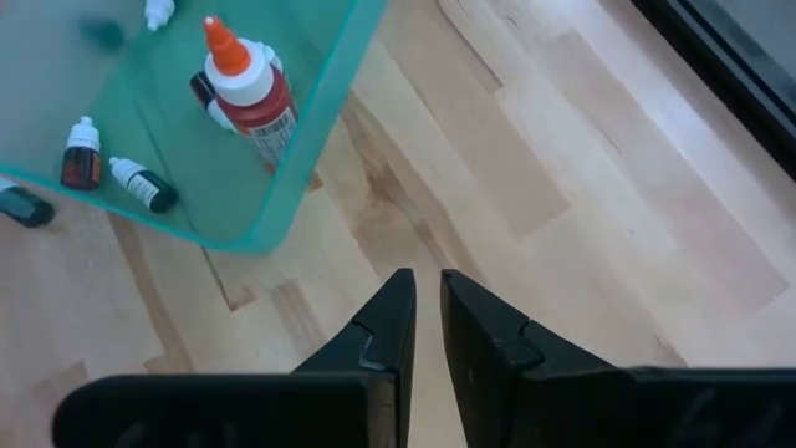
<question>If this photo were rotated 180 degrees, which side would the larger red bottle at <255, 100> be on, left or right?</question>
<answer>right</answer>
<question>Between the larger red bottle at <255, 100> and the white cap at <83, 136>, which would max() with key set to pixel x return, the larger red bottle at <255, 100> or the white cap at <83, 136>?</question>
<answer>the larger red bottle</answer>
<question>If each half of the frame held a separate inventory, which half's inventory, left or right, would be missing the white cap at <83, 136>?</question>
<answer>right</answer>
